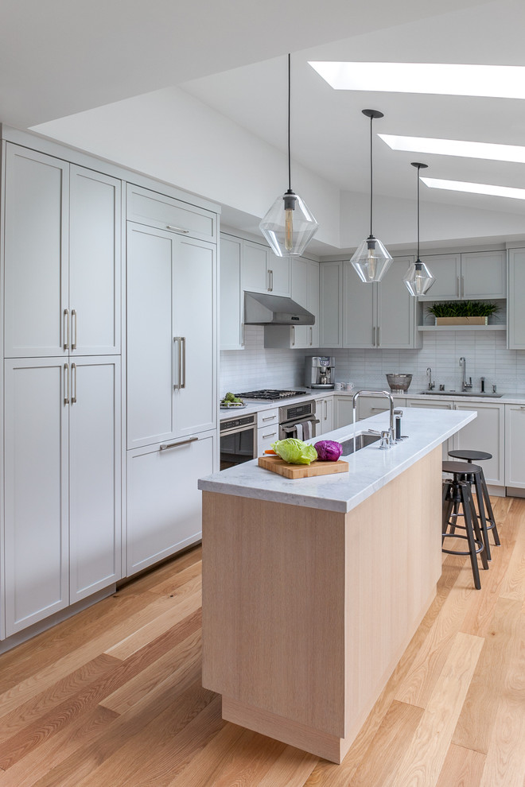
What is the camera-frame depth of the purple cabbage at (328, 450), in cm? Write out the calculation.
Edges: (314, 447), (342, 447)
True size across the view ≈ 11.7 cm
Size in pixels = 342 - 314 = 28 px
Focal length ≈ 560 px
Depth = focal length * true size / size in pixels = 560 * 11.7 / 28 = 234.0 cm
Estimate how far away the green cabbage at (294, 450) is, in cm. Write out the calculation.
Edges: (272, 448), (317, 454)
True size across the view ≈ 18.6 cm
Size in pixels = sqrt((317 - 272)^2 + (454 - 448)^2) = 45 px
Depth = focal length * true size / size in pixels = 560 * 18.6 / 45 = 231.5 cm
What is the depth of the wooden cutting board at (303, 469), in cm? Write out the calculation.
Edges: (257, 463), (348, 471)
True size across the view ≈ 36.2 cm
Size in pixels = sqrt((348 - 257)^2 + (471 - 463)^2) = 91 px
Depth = focal length * true size / size in pixels = 560 * 36.2 / 91 = 222.8 cm
